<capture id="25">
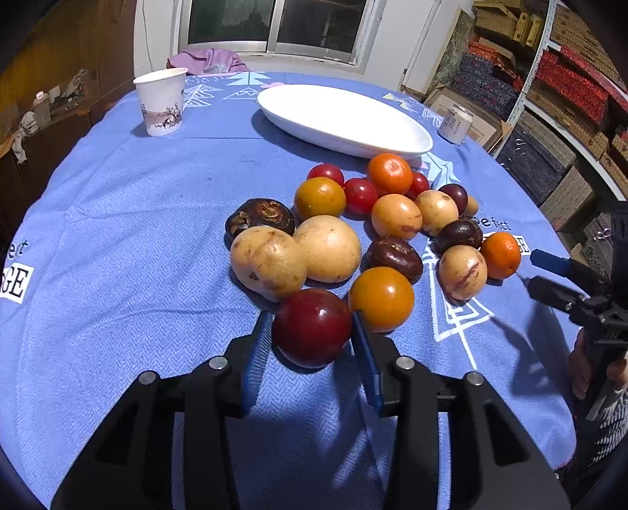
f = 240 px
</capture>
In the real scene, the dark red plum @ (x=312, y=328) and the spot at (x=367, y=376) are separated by 3.2 cm, point to point.
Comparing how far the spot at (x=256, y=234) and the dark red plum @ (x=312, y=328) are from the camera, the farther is the spot at (x=256, y=234).
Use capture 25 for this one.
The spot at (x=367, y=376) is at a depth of 7.6 cm.
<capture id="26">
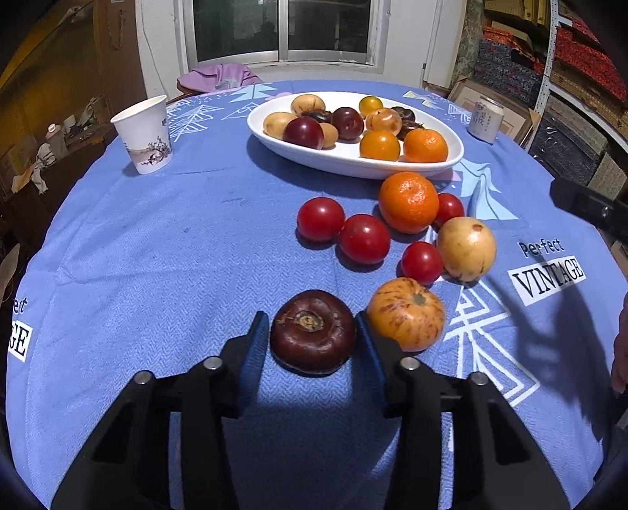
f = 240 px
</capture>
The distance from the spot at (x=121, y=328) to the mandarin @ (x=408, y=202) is 20.7 cm.
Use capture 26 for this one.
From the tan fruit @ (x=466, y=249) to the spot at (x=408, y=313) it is 6.8 cm.
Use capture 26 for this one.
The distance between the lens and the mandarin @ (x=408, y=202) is 14.9 cm.
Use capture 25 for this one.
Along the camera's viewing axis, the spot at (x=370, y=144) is 21.5 cm out.
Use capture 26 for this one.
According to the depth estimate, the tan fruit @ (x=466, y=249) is 12.7 cm from the camera.
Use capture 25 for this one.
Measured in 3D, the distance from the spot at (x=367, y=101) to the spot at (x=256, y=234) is 39.3 cm.
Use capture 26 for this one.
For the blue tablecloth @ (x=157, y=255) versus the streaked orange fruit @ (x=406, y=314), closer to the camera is the streaked orange fruit.
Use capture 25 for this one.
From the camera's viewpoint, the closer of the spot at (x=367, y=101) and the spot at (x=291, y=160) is the spot at (x=291, y=160).
